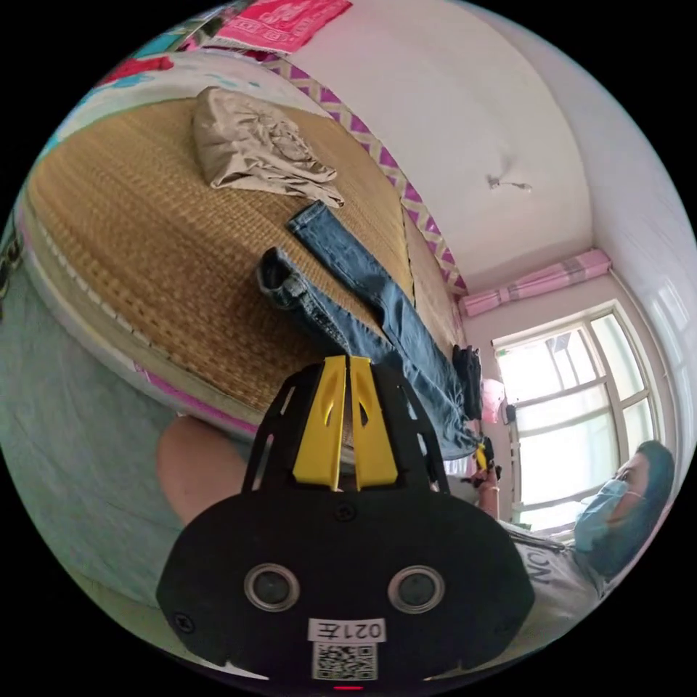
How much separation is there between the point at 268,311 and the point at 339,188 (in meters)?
0.766

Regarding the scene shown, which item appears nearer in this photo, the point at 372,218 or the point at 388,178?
the point at 372,218

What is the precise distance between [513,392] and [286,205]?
10.610ft

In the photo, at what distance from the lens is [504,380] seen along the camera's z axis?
96.91 inches

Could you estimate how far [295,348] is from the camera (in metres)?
0.354

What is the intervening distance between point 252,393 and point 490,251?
11.986ft

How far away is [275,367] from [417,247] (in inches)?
75.77

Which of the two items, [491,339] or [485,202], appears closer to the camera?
[485,202]

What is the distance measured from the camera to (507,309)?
267.5 cm

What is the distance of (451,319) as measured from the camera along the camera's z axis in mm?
2013

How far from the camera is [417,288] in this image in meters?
1.154

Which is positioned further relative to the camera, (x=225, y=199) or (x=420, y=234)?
(x=420, y=234)

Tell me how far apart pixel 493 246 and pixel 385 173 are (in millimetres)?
1940

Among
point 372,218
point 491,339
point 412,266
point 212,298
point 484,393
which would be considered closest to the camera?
point 212,298

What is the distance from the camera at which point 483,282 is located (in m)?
2.975

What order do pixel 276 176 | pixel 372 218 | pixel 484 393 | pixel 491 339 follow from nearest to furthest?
1. pixel 276 176
2. pixel 372 218
3. pixel 484 393
4. pixel 491 339

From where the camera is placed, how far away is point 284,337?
0.341 metres

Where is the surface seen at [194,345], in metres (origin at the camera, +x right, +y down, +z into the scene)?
(-0.201, -0.011, 0.221)

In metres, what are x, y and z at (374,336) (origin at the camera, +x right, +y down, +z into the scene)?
(0.068, -0.049, 0.555)

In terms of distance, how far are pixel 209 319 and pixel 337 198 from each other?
61.9cm

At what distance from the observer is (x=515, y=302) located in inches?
102.69

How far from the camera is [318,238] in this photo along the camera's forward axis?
1.560 feet

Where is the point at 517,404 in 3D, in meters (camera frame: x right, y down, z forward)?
(2.287, 0.673, 2.187)
